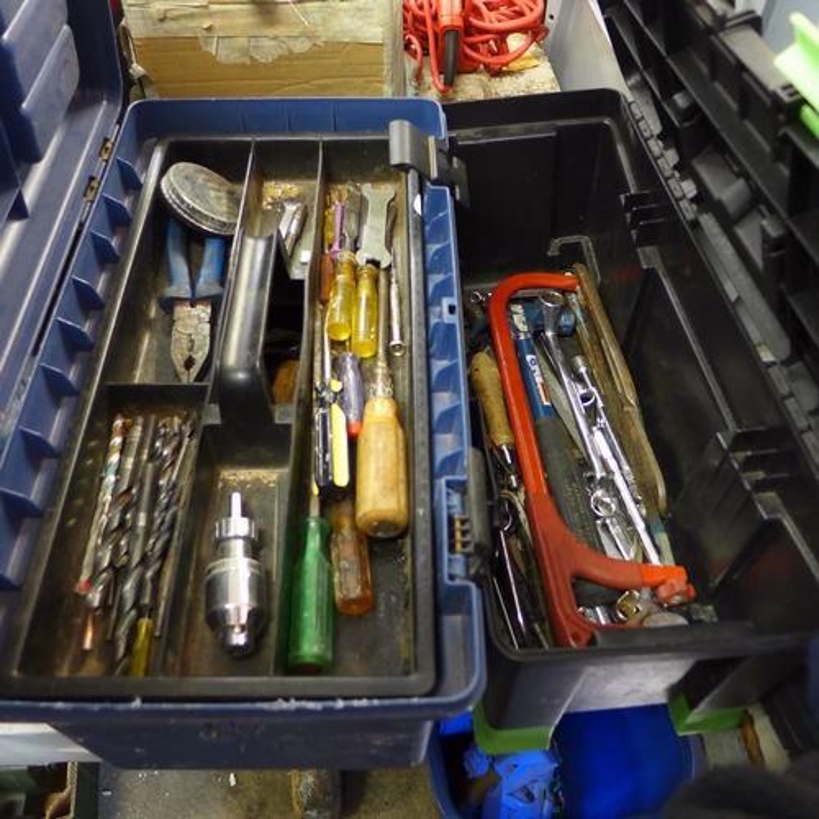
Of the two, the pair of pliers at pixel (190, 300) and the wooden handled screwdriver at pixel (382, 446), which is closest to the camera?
wooden handled screwdriver

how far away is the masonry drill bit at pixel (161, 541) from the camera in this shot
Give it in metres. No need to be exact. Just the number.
0.67

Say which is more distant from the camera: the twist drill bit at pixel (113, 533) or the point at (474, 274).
point at (474, 274)

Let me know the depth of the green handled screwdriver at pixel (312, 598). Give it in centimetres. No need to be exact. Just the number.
64

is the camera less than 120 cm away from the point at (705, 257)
Yes

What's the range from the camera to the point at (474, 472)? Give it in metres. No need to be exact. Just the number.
0.63

